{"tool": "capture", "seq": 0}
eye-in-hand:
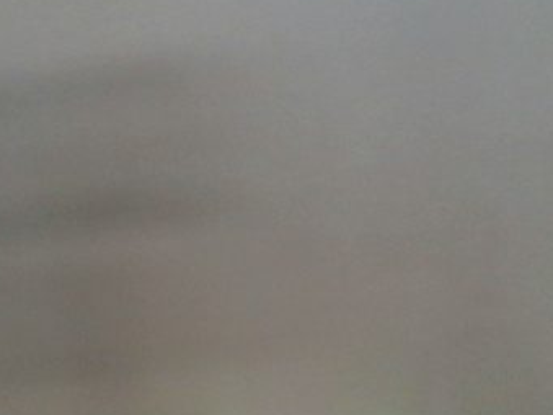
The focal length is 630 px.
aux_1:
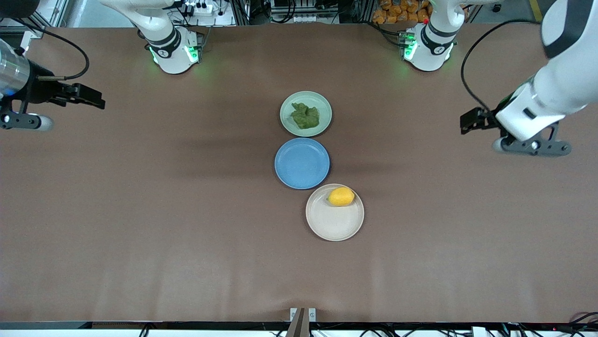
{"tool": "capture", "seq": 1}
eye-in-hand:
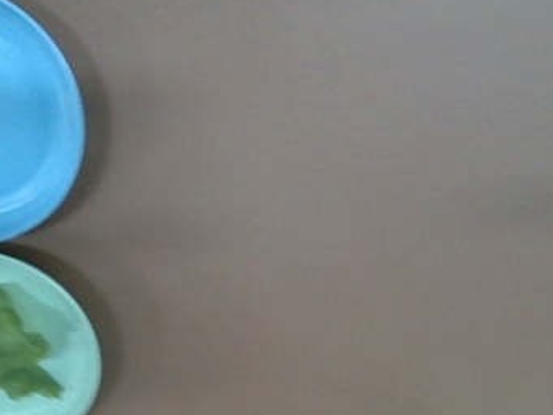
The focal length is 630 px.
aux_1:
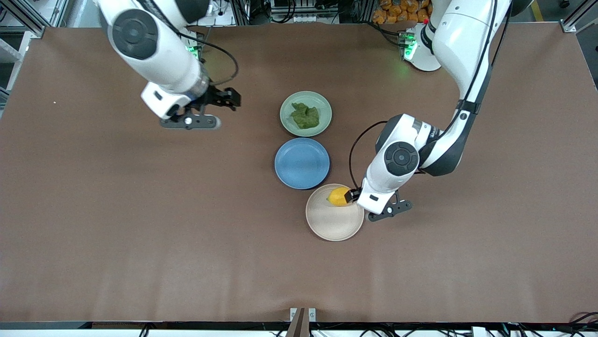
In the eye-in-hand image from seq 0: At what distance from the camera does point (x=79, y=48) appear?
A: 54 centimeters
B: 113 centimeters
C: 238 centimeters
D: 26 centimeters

A: 54 centimeters

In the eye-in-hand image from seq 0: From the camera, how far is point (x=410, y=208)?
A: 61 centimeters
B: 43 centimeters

A: 61 centimeters

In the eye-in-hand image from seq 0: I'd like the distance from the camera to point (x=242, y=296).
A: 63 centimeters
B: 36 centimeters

A: 63 centimeters

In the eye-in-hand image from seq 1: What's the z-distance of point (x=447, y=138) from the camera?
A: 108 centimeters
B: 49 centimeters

B: 49 centimeters

